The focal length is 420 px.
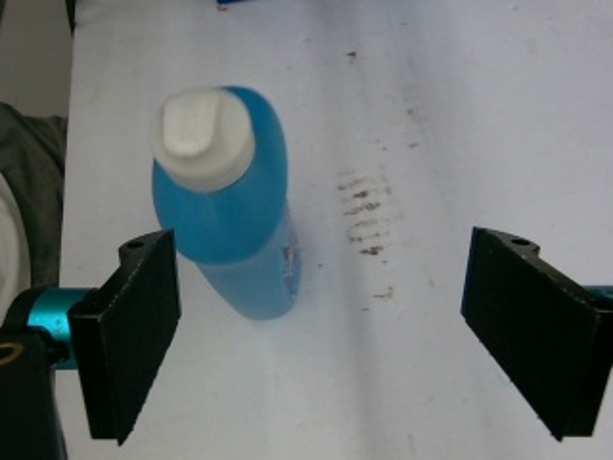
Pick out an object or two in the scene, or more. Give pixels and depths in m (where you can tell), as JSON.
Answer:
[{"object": "cap", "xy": [200, 138]}, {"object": "bottle", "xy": [230, 206], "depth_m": 0.164}]

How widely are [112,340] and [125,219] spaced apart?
28.3cm

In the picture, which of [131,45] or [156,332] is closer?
[156,332]

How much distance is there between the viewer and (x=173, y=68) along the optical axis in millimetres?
375

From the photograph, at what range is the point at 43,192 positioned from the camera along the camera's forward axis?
388 mm

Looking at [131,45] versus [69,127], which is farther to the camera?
[131,45]

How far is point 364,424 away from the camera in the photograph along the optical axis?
0.277 metres

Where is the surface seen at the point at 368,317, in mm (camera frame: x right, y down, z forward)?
(44, 62, 300)

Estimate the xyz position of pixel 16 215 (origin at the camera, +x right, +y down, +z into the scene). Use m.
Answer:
(-0.260, -0.013, 0.354)

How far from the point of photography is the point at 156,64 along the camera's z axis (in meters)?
0.377

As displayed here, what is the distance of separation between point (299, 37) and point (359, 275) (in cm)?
22.8

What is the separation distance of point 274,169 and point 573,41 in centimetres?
34.8

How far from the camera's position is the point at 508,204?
0.328m

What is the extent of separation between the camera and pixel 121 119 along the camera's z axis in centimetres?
35.8

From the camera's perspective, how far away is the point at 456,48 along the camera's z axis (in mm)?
377

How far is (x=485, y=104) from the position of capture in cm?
35.8

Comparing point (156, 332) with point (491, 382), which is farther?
point (491, 382)

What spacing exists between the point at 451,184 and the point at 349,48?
15.5 centimetres
